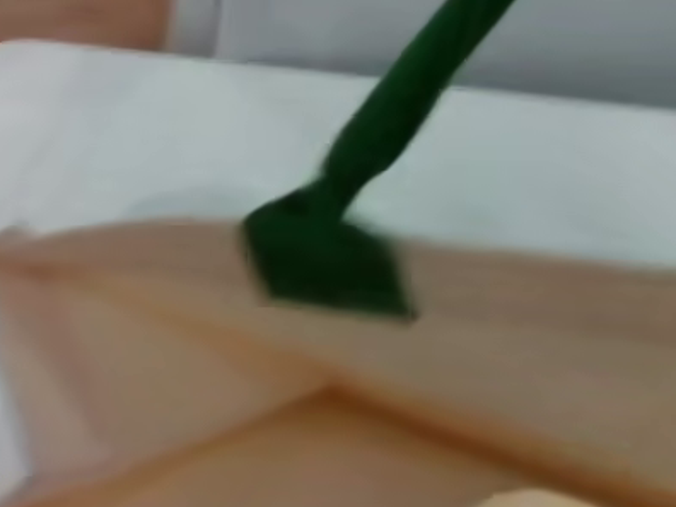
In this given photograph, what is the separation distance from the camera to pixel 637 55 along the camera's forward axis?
781mm

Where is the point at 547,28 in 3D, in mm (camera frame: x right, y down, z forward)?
(154, -167, 762)

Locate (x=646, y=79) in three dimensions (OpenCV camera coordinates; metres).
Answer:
(0.233, -0.132, 0.788)

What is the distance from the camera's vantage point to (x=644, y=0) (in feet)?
2.491

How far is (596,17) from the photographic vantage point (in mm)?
762

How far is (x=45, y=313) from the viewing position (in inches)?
17.26

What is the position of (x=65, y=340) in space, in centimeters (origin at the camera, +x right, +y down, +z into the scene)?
(-11.2, 3.6, 42.6)

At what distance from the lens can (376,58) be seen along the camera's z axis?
756 millimetres

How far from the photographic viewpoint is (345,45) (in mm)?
752

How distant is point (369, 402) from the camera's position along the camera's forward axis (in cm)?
41.7

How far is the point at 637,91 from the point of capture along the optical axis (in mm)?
791

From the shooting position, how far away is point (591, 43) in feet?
2.534
